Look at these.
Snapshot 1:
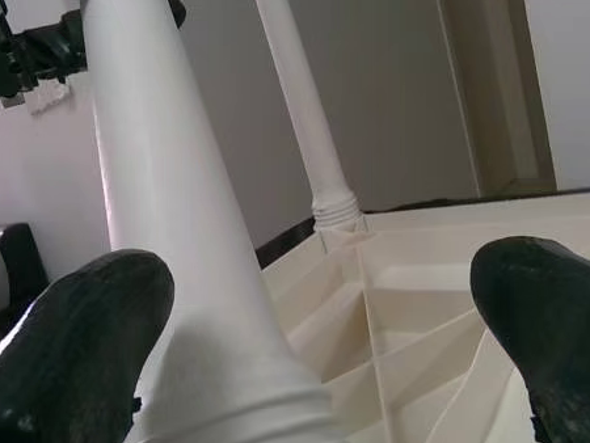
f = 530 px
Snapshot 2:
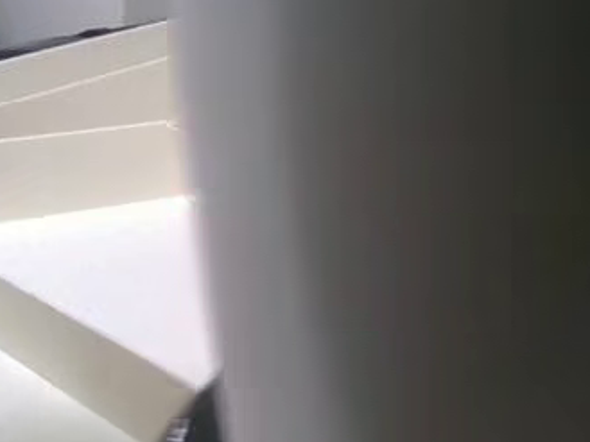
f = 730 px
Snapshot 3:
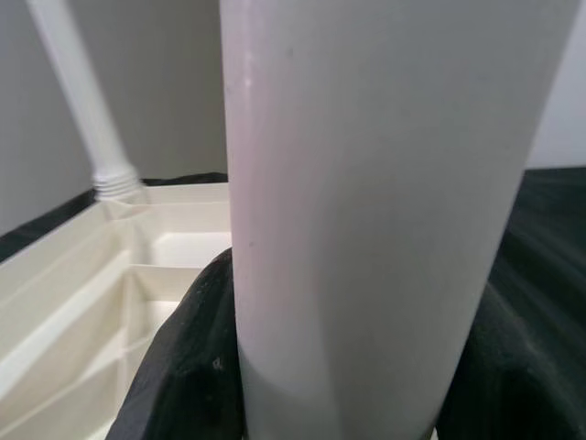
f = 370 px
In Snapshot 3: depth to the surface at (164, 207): 387 mm
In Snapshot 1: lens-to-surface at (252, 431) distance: 89 mm
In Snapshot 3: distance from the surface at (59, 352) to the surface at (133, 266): 80 mm
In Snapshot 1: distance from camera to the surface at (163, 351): 100 mm
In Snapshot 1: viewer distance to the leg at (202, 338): 103 mm
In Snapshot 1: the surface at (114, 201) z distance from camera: 138 mm
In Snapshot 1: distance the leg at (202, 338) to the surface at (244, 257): 28 mm
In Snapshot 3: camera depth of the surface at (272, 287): 54 mm
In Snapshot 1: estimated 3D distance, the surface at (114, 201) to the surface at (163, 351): 53 mm
